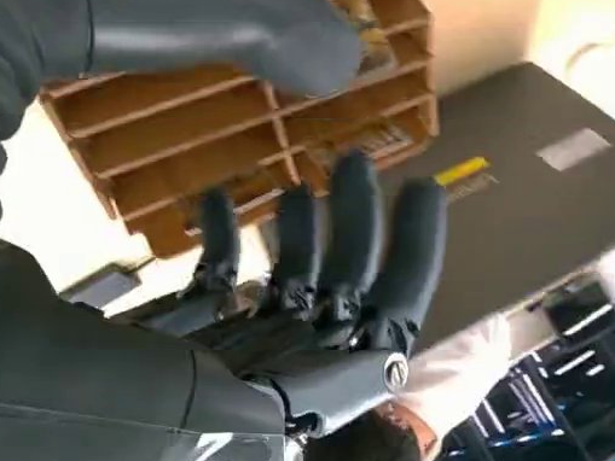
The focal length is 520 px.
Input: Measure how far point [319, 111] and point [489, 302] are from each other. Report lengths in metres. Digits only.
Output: 0.199
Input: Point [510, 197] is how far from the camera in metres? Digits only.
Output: 0.452
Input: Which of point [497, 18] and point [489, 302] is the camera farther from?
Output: point [497, 18]
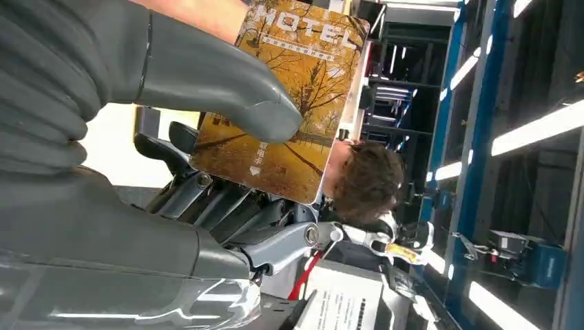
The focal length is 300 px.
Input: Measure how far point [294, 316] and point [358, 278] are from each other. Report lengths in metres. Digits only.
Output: 5.141
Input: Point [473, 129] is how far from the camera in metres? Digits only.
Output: 3.488
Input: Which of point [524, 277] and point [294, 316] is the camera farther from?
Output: point [524, 277]
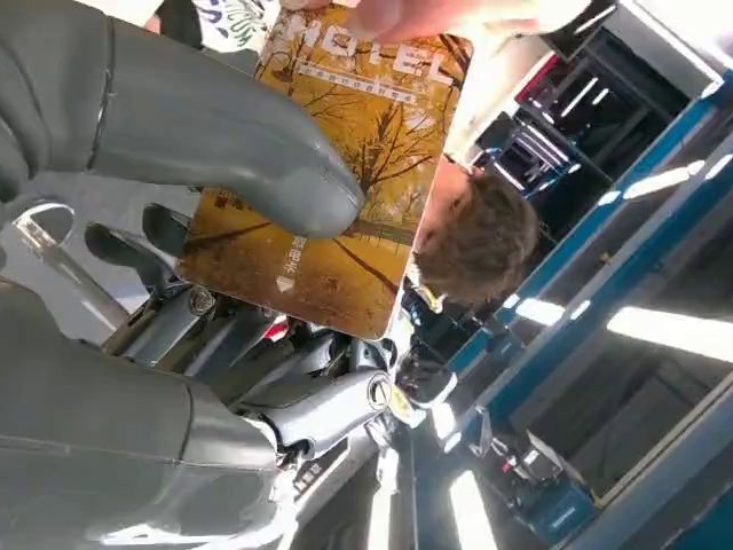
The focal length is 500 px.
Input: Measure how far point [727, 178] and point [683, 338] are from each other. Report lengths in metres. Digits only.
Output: 1.730
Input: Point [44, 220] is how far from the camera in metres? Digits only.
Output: 1.869
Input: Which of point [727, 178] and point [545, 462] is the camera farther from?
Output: point [727, 178]
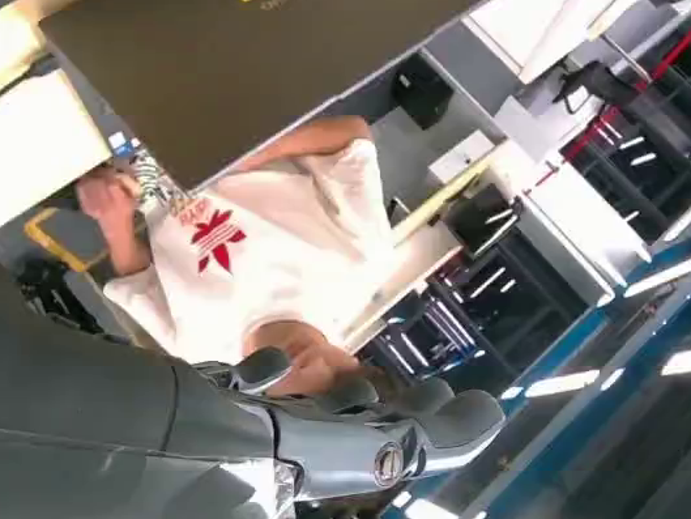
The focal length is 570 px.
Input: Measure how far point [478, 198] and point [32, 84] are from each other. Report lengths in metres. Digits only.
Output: 2.812
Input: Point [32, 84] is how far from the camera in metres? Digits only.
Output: 0.503
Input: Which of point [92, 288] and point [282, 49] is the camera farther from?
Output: point [92, 288]
